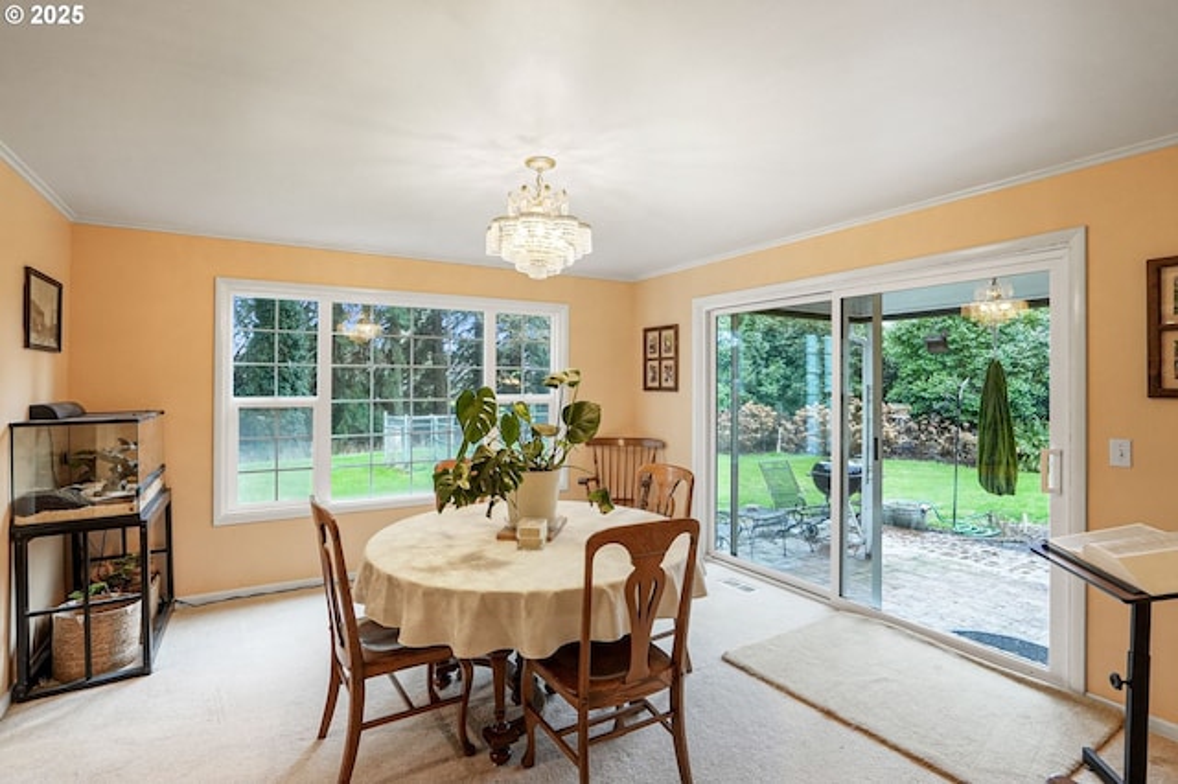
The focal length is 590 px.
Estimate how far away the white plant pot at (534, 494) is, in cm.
253.1
